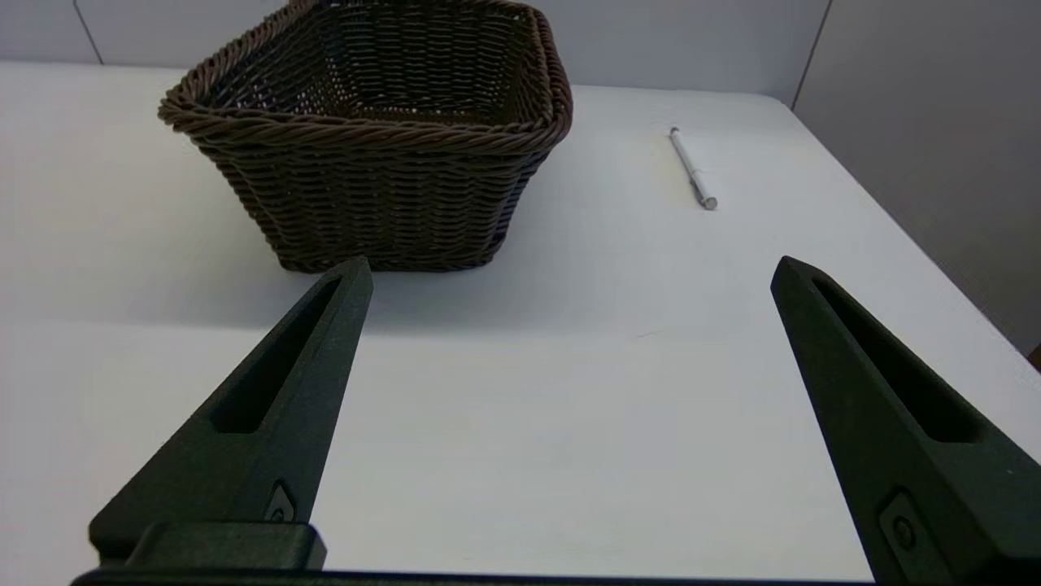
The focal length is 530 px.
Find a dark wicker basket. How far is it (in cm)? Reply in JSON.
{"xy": [413, 84], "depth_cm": 48.5}
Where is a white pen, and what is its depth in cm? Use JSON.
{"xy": [706, 202], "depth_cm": 41.1}
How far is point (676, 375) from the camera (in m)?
0.271
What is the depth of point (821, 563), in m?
0.197
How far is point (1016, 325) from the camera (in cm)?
72.4
